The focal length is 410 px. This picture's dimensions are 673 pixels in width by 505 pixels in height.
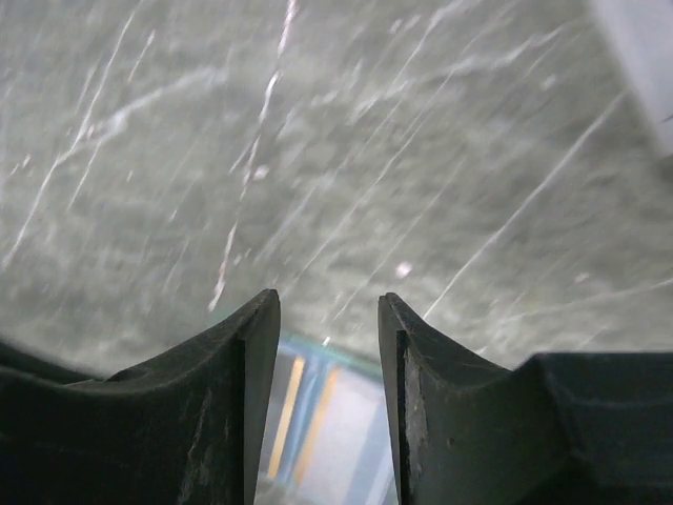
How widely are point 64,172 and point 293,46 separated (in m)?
0.204

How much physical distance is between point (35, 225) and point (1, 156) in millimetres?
65

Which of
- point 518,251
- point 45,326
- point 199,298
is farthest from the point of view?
point 45,326

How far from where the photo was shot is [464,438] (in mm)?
55

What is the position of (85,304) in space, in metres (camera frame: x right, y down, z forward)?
(-0.201, 0.043, 0.318)

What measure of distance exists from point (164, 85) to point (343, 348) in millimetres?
220

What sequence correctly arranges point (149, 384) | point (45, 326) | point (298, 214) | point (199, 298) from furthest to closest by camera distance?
point (45, 326) → point (199, 298) → point (298, 214) → point (149, 384)

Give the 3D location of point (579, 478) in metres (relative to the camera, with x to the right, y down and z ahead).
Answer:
(0.019, 0.019, 0.034)

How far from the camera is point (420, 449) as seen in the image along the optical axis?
8.3 centimetres

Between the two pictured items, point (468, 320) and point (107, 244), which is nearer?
point (468, 320)

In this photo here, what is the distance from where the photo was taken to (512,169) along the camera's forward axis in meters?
0.232

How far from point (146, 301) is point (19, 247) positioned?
12.9 cm

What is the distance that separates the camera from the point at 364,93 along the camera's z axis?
252 millimetres

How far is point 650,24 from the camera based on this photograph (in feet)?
0.623

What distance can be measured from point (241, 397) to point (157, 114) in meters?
0.253

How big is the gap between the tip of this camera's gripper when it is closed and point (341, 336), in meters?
0.121

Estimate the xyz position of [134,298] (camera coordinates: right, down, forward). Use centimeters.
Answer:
(-15.6, 3.6, 30.5)

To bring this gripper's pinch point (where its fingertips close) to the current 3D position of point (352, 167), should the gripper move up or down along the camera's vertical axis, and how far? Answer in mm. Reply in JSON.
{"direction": "up", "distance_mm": 67}

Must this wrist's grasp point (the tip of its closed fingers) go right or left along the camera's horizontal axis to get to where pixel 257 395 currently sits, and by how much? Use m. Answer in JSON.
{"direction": "left", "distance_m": 0.023}

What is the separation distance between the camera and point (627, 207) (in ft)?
0.717

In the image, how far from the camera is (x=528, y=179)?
0.231 m

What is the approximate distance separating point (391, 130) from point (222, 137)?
0.377 feet

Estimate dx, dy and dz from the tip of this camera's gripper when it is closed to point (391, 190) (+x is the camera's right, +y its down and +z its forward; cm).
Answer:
(3.2, -5.2, 10.1)

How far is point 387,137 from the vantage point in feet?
0.820

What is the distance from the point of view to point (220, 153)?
0.280 metres

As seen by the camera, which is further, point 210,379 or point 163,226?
point 163,226

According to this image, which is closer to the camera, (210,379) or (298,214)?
(210,379)
